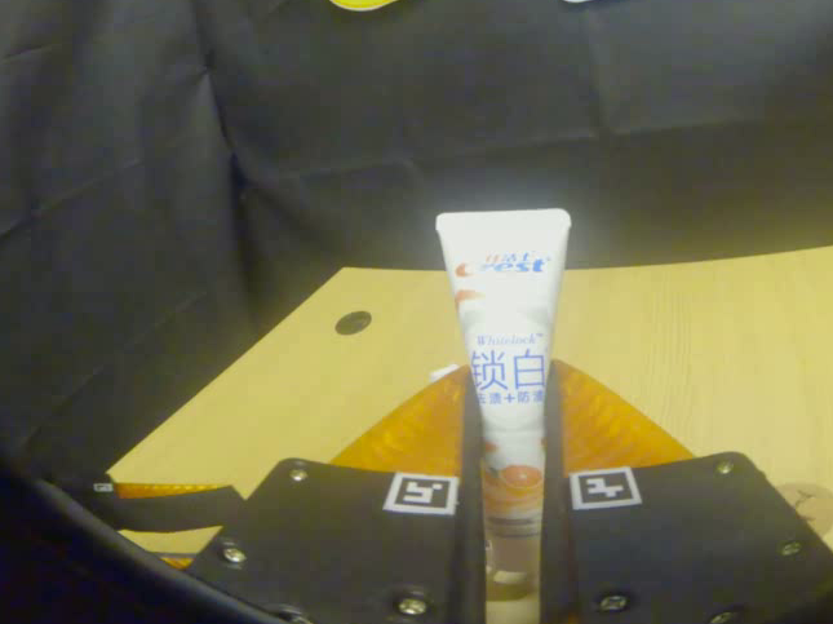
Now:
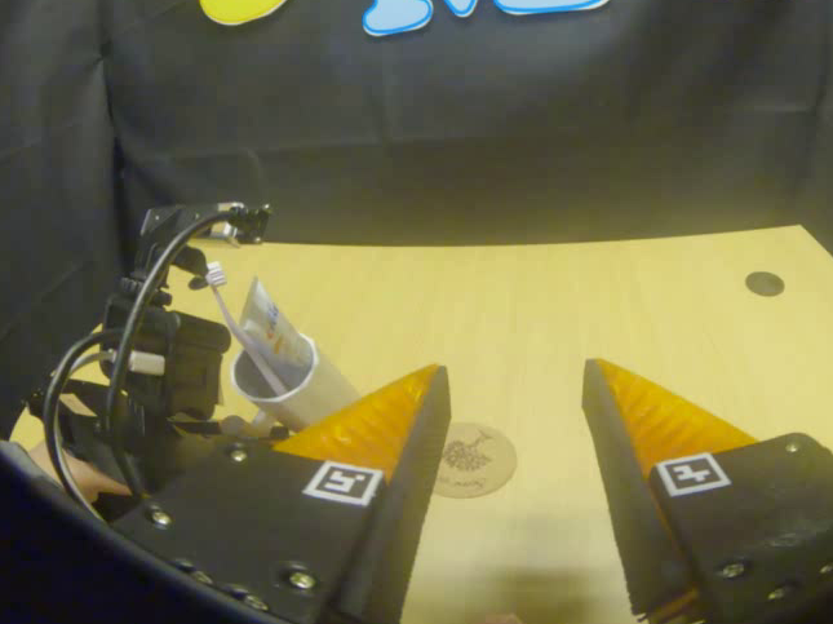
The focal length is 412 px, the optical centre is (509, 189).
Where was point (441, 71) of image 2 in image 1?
[677, 42]
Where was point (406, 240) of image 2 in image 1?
[630, 263]
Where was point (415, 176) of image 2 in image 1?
[648, 180]
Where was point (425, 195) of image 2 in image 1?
[661, 205]
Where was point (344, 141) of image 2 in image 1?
[548, 140]
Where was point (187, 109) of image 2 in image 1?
[320, 114]
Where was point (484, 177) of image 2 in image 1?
[739, 177]
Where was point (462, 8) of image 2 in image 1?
out of view
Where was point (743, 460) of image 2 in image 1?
on the gripper
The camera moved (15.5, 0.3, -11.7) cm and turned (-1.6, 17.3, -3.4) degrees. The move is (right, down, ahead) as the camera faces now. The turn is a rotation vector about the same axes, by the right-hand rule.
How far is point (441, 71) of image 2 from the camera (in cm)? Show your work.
Same point in image 1: (677, 42)
Lens distortion: too large to triangulate
Estimated depth ≈ 52.2 cm
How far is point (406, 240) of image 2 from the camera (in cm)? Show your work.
Same point in image 1: (630, 263)
Lens distortion: too large to triangulate
Estimated depth ≈ 63.1 cm
